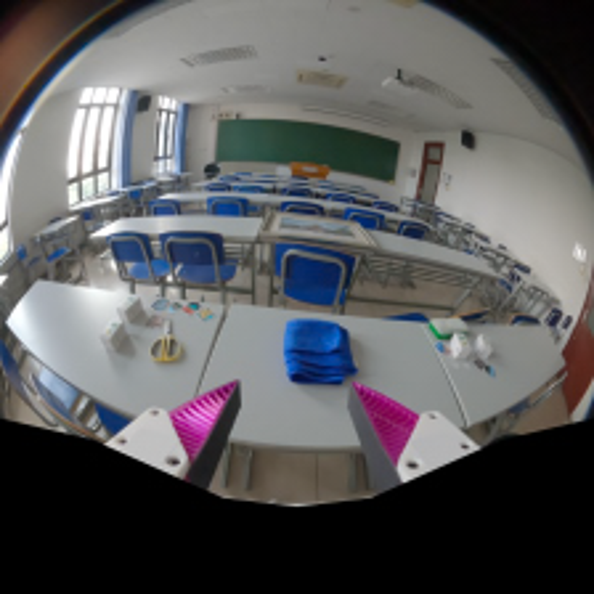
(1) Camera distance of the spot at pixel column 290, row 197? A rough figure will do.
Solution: ~90 in
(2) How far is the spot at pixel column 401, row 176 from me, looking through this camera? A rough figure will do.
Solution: ~234 in
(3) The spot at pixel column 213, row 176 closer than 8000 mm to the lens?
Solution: yes
